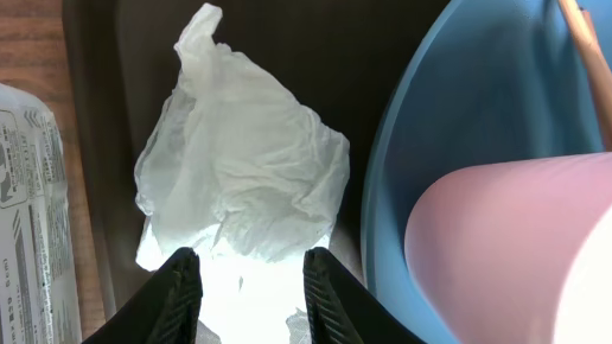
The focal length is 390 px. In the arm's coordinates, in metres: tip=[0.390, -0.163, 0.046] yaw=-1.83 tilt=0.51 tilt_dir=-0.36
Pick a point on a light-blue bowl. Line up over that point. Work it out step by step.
Light-blue bowl: at (491, 104)
Going straight down, the gripper lands at: (240, 242)
Gap right in the picture ≈ 0.097 m
Gap up in the picture ≈ 0.048 m
Picture right, in the arm's axes = (cos(yaw), sin(yaw)) = (cos(-1.83), sin(-1.83)) = (-0.256, -0.967)
Picture up, in the arm's axes = (-sin(yaw), cos(yaw)) = (0.967, -0.256)
Move = gap right × picture right + gap up × picture up = 0.097 × (-0.256, -0.967) + 0.048 × (0.967, -0.256) = (0.022, -0.106) m
Target = tip + move = (0.390, -0.163) + (0.022, -0.106) = (0.412, -0.269) m
Length of the move = √(0.022² + (-0.106)²) = 0.108 m
Lined up already (within 0.02 m)? 0.108 ≥ 0.02, so no
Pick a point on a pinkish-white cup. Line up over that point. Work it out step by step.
Pinkish-white cup: at (515, 243)
Going straight down, the gripper lands at: (240, 242)
Gap right in the picture ≈ 0.056 m
Gap up in the picture ≈ 0.010 m
Picture right, in the arm's axes = (cos(yaw), sin(yaw)) = (cos(-1.83), sin(-1.83)) = (-0.256, -0.967)
Picture up, in the arm's axes = (-sin(yaw), cos(yaw)) = (0.967, -0.256)
Move = gap right × picture right + gap up × picture up = 0.056 × (-0.256, -0.967) + 0.010 × (0.967, -0.256) = (-0.005, -0.057) m
Target = tip + move = (0.390, -0.163) + (-0.005, -0.057) = (0.385, -0.220) m
Length of the move = √((-0.005)² + (-0.057)²) = 0.057 m
Lined up already (within 0.02 m)? 0.057 ≥ 0.02, so no
